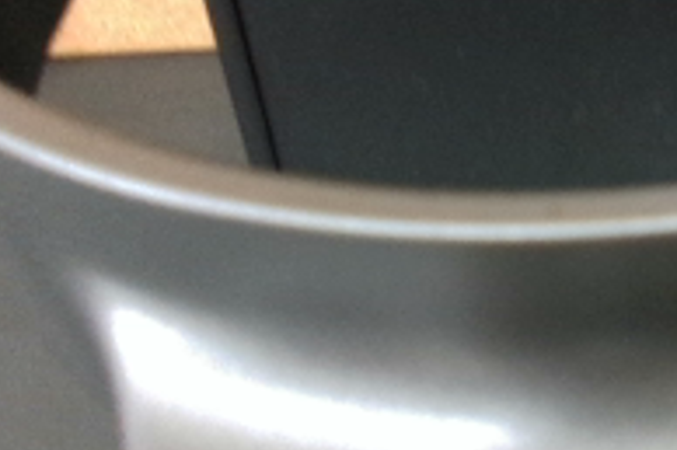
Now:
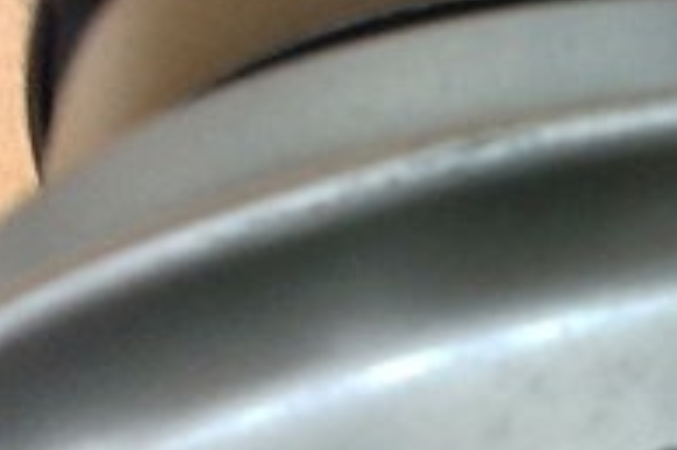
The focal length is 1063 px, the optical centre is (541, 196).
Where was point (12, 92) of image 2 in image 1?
out of view
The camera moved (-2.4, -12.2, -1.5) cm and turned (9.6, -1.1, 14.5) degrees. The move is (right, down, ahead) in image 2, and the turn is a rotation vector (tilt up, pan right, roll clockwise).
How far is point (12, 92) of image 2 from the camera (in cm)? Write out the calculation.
Same point in image 1: out of view, so can't triangulate
Estimated depth ≈ 43.1 cm
